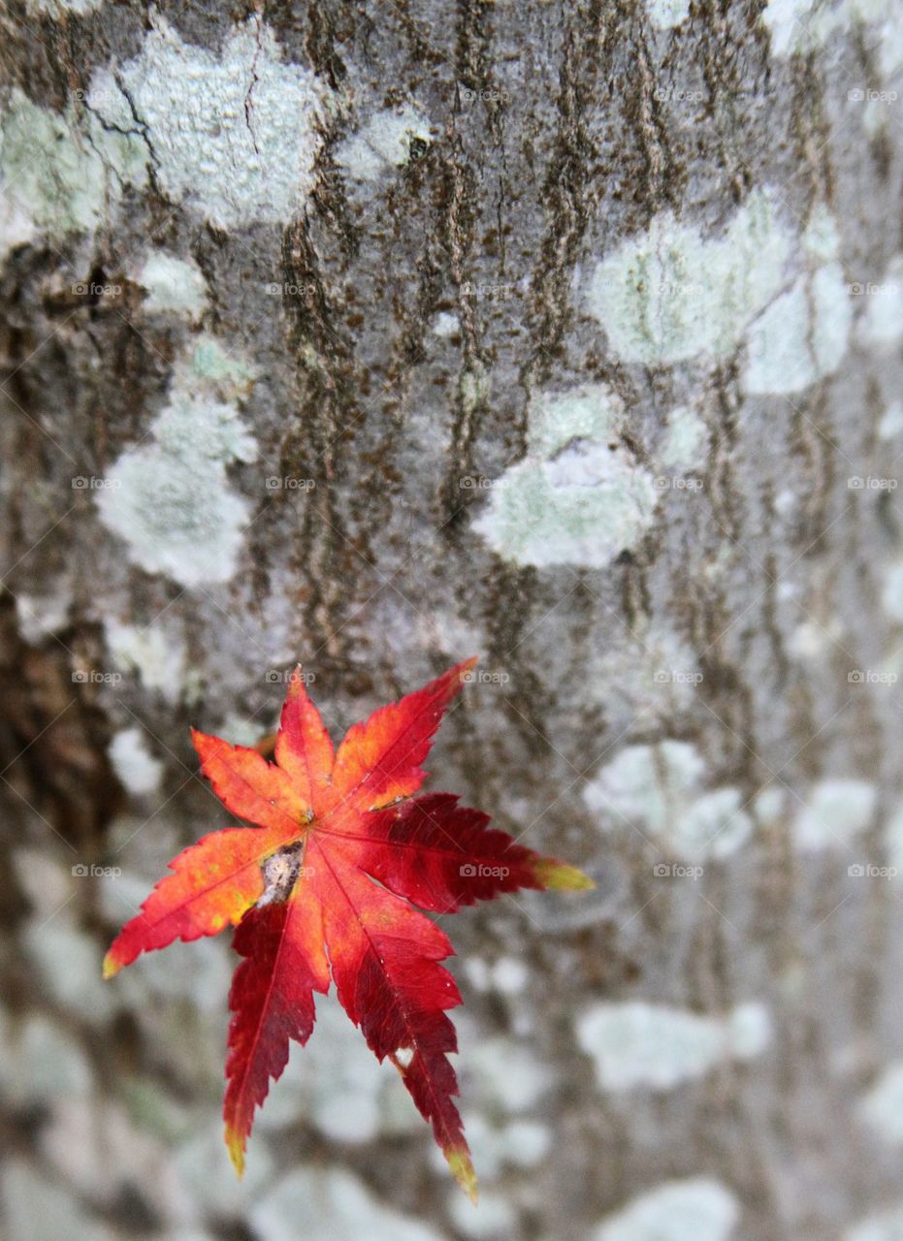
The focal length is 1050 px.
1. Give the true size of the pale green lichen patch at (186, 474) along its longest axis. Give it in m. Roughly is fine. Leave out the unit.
0.03
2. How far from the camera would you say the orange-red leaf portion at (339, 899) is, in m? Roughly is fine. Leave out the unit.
0.12
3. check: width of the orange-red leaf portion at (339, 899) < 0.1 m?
yes
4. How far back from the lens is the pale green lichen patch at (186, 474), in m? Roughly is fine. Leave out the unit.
0.13
